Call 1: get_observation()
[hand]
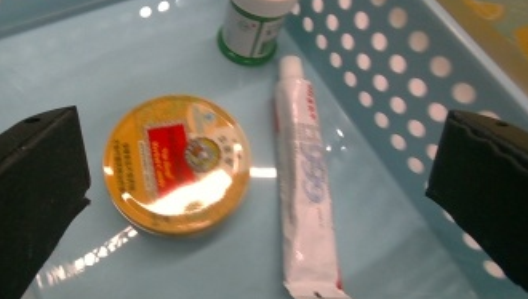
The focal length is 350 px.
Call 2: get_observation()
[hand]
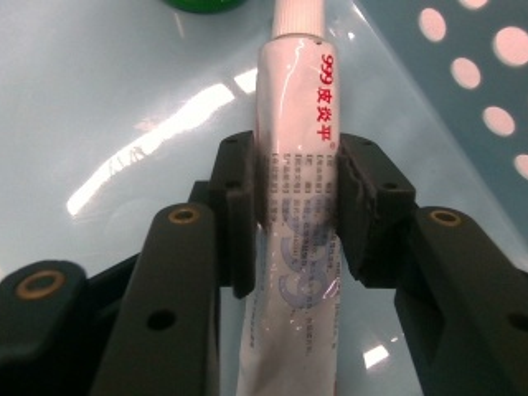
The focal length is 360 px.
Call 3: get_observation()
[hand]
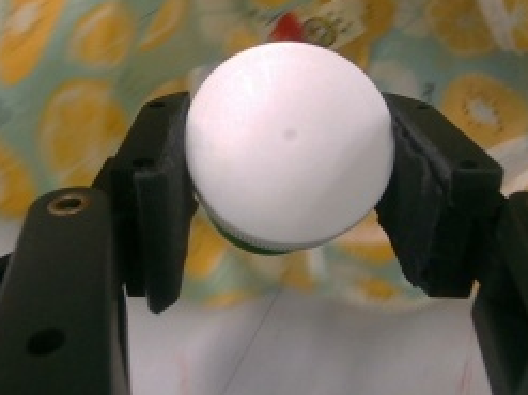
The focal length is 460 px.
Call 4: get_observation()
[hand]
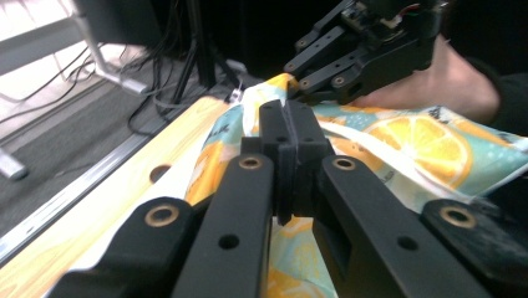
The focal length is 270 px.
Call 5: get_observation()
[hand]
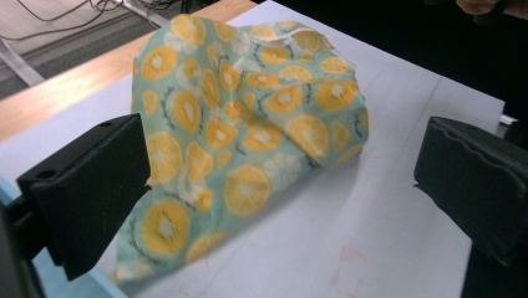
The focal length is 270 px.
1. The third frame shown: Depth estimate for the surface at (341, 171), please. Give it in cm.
9.6 cm
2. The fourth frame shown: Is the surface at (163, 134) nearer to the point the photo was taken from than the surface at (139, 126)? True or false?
true
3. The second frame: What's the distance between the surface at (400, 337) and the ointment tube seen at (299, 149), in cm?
6.9 cm
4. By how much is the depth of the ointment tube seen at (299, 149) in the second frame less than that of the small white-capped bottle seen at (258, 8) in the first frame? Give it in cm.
8.9 cm
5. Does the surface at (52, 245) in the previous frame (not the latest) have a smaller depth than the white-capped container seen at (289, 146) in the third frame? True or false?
false
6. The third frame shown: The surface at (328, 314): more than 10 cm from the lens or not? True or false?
true
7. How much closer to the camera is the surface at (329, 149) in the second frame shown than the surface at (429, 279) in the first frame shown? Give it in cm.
9.8 cm
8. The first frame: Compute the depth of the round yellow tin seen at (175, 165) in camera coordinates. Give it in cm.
15.9 cm
